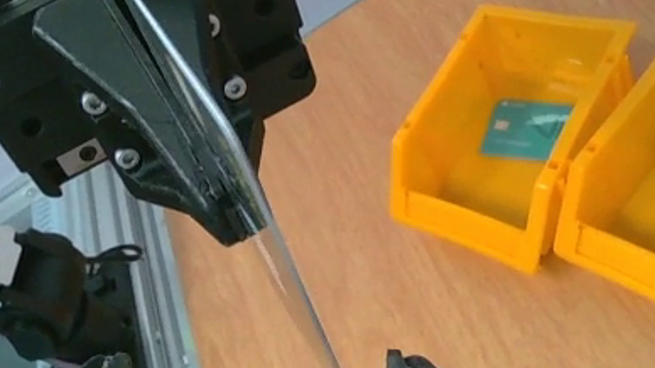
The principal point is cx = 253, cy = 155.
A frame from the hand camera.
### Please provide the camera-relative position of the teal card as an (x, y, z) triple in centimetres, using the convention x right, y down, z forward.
(21.9, -2.1, 52.6)

